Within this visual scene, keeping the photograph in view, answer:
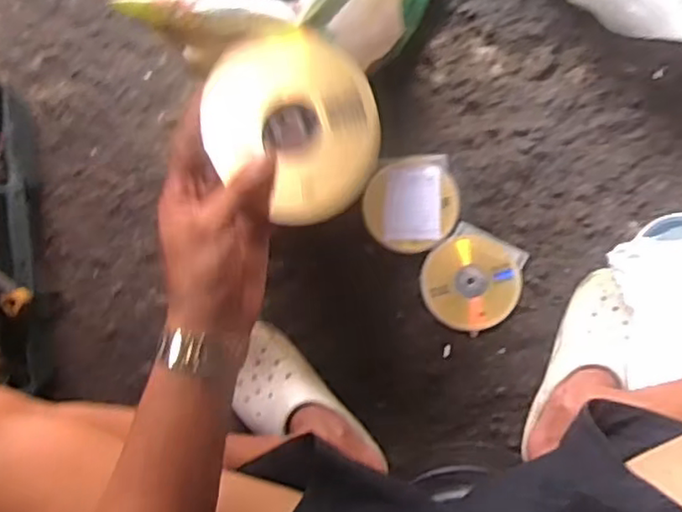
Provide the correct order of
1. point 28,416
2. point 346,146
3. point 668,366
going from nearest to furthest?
point 346,146 → point 28,416 → point 668,366

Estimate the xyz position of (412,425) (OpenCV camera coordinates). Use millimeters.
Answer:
(91, 217, 816)

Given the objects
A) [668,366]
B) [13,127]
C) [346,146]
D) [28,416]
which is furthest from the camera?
[13,127]

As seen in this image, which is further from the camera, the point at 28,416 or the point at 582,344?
the point at 582,344

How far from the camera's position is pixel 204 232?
1.273ft

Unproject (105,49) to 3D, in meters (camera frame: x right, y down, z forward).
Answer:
(-0.329, -0.288, 0.860)

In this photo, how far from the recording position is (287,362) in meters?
0.788

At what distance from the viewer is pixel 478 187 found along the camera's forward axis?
0.814 meters

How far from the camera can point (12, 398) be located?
0.481 metres

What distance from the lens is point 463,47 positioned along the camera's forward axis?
0.828 meters

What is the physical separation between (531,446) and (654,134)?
0.398 meters

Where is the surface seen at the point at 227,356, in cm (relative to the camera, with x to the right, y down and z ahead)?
(-7.6, 6.7, 41.6)

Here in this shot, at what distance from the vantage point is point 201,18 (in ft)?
1.755

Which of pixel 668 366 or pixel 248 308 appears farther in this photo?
pixel 668 366

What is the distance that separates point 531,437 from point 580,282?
0.652 feet

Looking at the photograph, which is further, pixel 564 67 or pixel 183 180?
pixel 564 67

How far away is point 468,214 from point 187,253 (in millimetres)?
505

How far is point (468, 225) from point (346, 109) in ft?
1.436

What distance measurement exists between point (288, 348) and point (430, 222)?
0.243m

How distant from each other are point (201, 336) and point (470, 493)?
12.95 inches

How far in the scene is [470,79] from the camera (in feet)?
2.720

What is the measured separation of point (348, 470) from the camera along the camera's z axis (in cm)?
53.6

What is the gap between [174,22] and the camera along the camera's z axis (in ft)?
1.779
